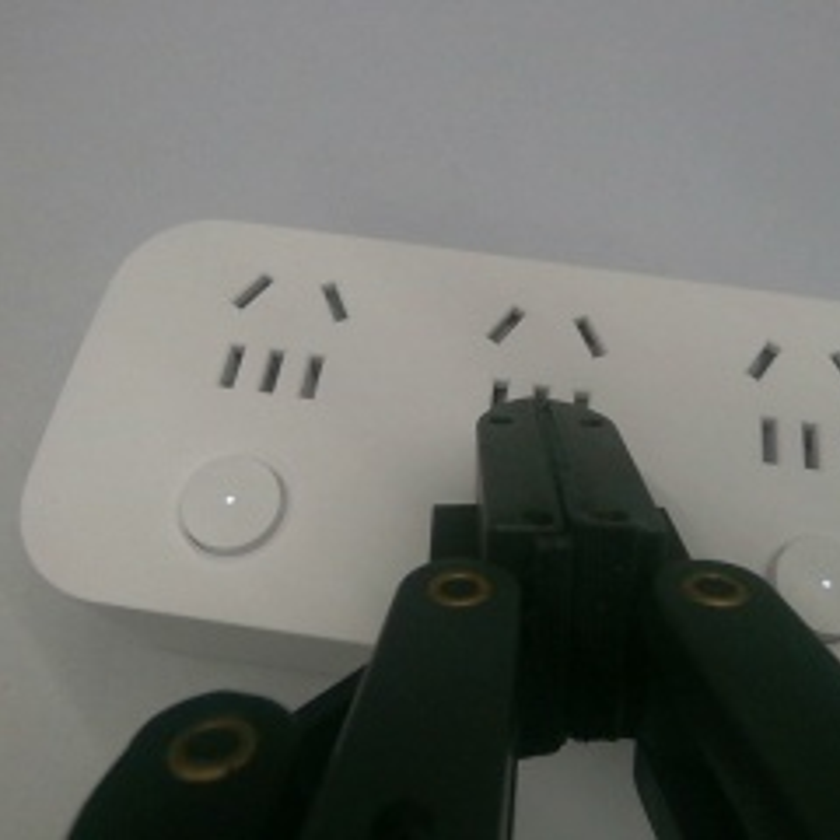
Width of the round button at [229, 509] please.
Approximately 1.4 cm
